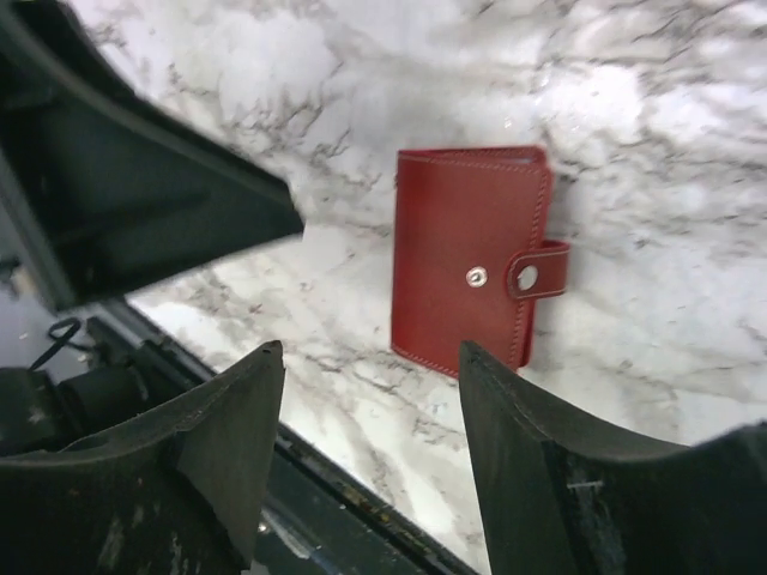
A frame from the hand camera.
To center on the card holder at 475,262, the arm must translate right.
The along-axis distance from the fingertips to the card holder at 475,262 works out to 6.5 cm.
